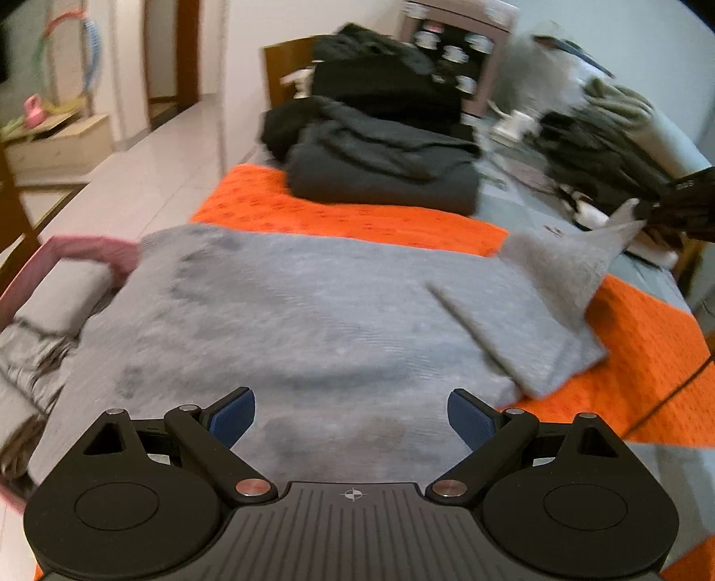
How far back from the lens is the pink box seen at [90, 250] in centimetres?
41.9 centimetres
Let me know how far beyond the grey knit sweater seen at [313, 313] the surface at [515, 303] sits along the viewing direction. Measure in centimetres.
4.4 centimetres
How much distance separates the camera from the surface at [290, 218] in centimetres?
30.9 centimetres
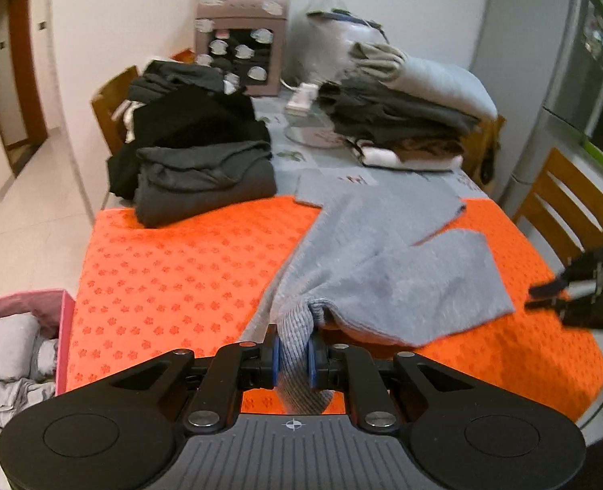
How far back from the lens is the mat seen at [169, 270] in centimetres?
35.1 centimetres
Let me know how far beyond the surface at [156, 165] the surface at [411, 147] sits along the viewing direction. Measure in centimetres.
19.1 centimetres
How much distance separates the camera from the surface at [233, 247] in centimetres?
38.9 centimetres
